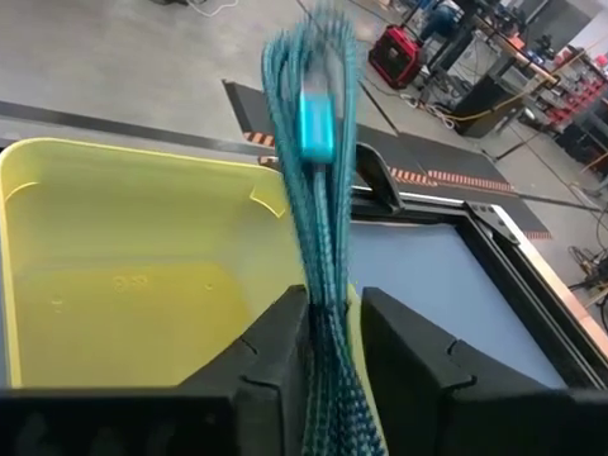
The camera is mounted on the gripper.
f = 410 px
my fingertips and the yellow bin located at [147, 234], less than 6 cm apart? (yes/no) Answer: No
